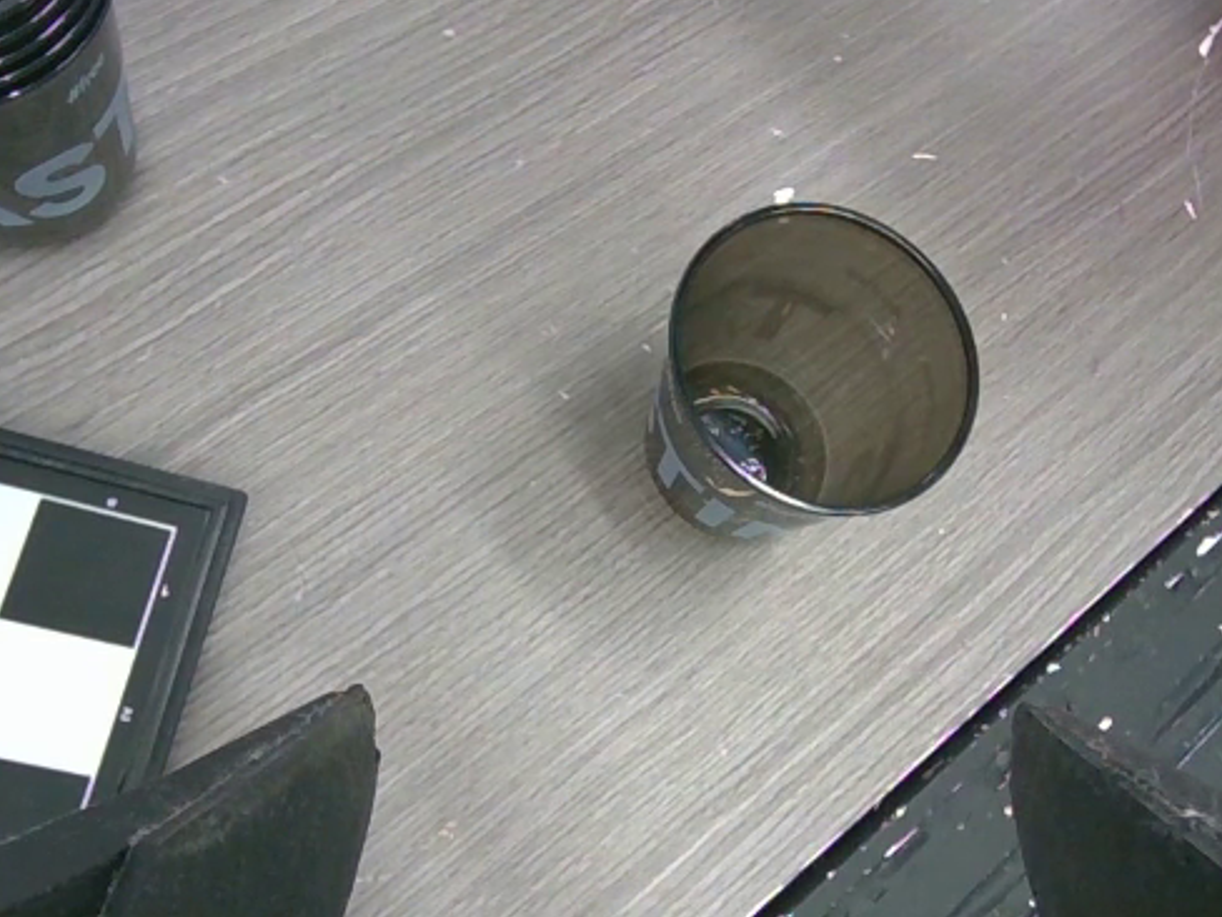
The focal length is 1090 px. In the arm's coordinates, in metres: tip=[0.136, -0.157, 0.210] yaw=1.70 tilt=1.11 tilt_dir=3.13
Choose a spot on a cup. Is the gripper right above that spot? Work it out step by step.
Cup: pixel (822, 374)
Where the gripper would land: (522, 776)
Offset right in the image ≈ 0.087 m
Offset up in the image ≈ 0.128 m
Image right, in the arm's axes = (cos(yaw), sin(yaw)) = (cos(1.70), sin(1.70)) = (-0.129, 0.992)
Image up, in the arm's axes = (-sin(yaw), cos(yaw)) = (-0.992, -0.129)
Move = offset right × image right + offset up × image up = 0.087 × (-0.129, 0.992) + 0.128 × (-0.992, -0.129) = (-0.138, 0.070) m
New position = tip + move = (0.136, -0.157) + (-0.138, 0.070) = (-0.002, -0.087) m
Length of the move = √((-0.138)² + 0.070²) = 0.155 m
Lined up (within 0.02 m)? 0.155 ≥ 0.02, so no
